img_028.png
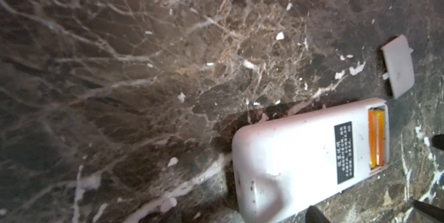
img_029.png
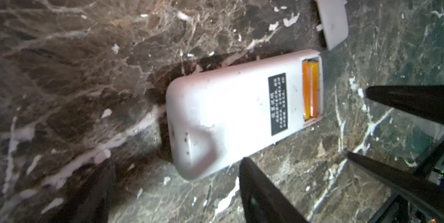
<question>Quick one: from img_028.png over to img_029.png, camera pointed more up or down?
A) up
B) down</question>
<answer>B</answer>
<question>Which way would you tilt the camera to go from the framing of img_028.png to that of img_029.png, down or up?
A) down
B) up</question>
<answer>A</answer>
